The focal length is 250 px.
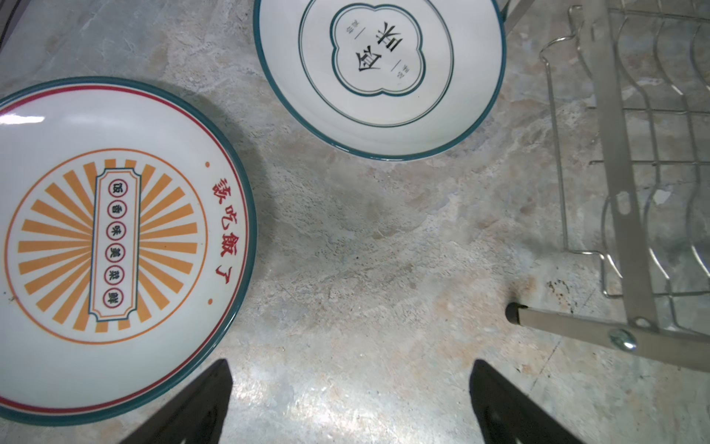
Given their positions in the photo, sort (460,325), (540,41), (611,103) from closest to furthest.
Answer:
(611,103), (460,325), (540,41)

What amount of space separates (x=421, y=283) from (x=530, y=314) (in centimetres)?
7.8

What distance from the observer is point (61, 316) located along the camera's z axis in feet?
0.544

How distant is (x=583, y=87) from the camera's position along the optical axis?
23.7cm

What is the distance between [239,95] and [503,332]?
27.6 cm

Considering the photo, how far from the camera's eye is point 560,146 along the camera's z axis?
0.743ft

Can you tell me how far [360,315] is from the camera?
18.9 cm

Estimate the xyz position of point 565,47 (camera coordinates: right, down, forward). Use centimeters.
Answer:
(20.7, -16.2, 24.0)

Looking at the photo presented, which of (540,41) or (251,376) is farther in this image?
(540,41)

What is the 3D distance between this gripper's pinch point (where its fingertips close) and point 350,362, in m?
0.099

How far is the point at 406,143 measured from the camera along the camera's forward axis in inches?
7.68

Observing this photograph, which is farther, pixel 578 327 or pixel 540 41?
pixel 540 41

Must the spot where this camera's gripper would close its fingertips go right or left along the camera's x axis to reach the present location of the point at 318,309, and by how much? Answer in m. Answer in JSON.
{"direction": "left", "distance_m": 0.023}

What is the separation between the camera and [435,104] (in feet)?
0.687

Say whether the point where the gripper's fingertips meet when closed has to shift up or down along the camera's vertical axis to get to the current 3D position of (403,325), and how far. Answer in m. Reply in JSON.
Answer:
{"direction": "down", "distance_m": 0.019}

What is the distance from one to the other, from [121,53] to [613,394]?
46.8 centimetres

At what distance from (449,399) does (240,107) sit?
265 mm

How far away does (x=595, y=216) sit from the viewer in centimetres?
22.1

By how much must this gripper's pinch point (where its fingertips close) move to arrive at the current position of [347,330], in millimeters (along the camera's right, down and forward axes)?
(-2, 21, 92)

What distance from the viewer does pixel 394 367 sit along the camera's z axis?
187mm

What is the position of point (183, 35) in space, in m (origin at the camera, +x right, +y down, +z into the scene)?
(-0.134, -0.145, 0.200)

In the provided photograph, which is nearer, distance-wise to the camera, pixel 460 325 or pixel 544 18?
pixel 460 325

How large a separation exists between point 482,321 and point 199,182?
0.774 ft

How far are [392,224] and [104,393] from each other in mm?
212

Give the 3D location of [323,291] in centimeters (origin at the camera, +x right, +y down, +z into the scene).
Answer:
(-2.1, 4.5, 18.8)

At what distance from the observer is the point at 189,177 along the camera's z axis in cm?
17.9

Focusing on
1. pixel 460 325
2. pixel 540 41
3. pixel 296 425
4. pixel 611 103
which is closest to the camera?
pixel 611 103
